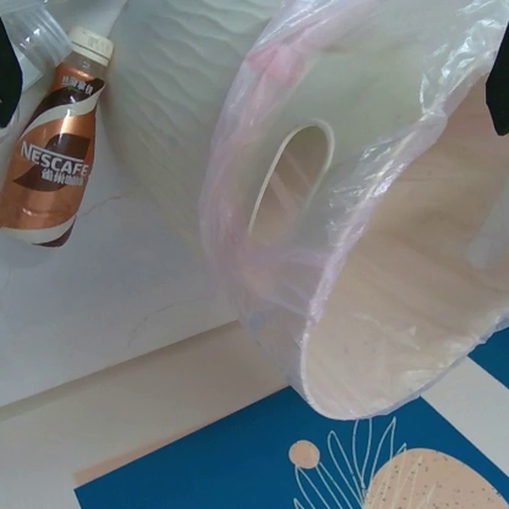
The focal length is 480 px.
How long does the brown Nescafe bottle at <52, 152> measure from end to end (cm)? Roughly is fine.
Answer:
16cm
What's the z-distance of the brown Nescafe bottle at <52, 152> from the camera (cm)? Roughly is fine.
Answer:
35cm
